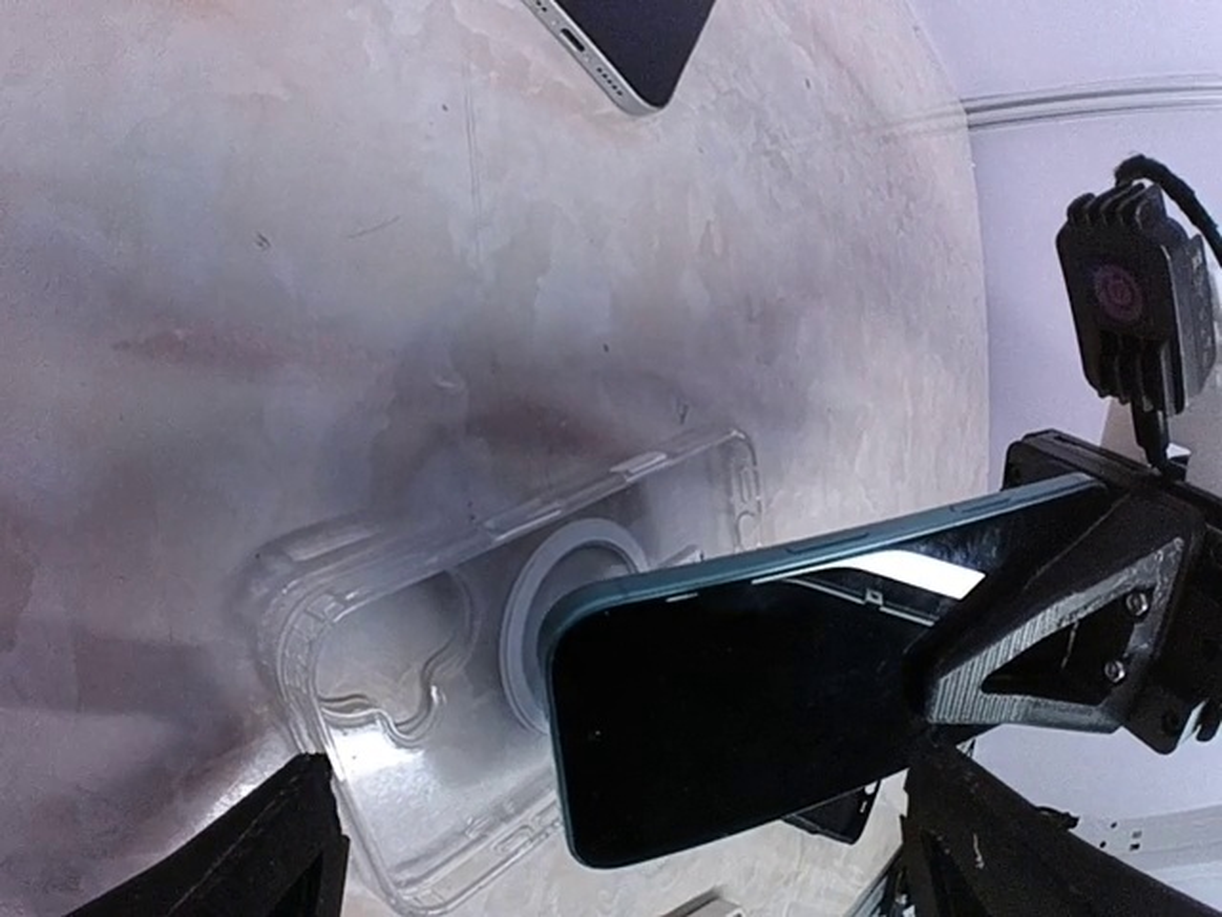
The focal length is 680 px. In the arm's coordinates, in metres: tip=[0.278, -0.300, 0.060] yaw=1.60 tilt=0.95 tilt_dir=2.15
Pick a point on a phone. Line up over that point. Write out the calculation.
Phone: at (764, 707)
Where the gripper would land: (422, 710)
Offset right in the image: about 0.039 m
Offset up in the image: about 0.003 m
Image right, in the arm's axes = (cos(yaw), sin(yaw)) = (cos(1.60), sin(1.60)) = (-0.029, 1.000)
Image up, in the arm's axes = (-sin(yaw), cos(yaw)) = (-1.000, -0.029)
Move = offset right * image right + offset up * image up = 0.039 * (-0.029, 1.000) + 0.003 * (-1.000, -0.029) = (-0.004, 0.039) m
New position = tip + move = (0.278, -0.300) + (-0.004, 0.039) = (0.274, -0.261) m
Length of the move = sqrt((-0.004)^2 + 0.039^2) = 0.039 m
Lined up before moving (within 0.02 m)? 0.039 >= 0.02, so no
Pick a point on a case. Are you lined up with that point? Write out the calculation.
Case: at (440, 631)
Where the gripper would land: (422, 710)
Offset right in the image: about 0.005 m
Offset up in the image: about 0.016 m
Image right, in the arm's axes = (cos(yaw), sin(yaw)) = (cos(1.60), sin(1.60)) = (-0.029, 1.000)
Image up, in the arm's axes = (-sin(yaw), cos(yaw)) = (-1.000, -0.029)
Move = offset right * image right + offset up * image up = 0.005 * (-0.029, 1.000) + 0.016 * (-1.000, -0.029) = (-0.016, 0.005) m
New position = tip + move = (0.278, -0.300) + (-0.016, 0.005) = (0.262, -0.295) m
Length of the move = sqrt((-0.016)^2 + 0.005^2) = 0.017 m
Lined up (within 0.02 m)? 0.017 < 0.02, so yes
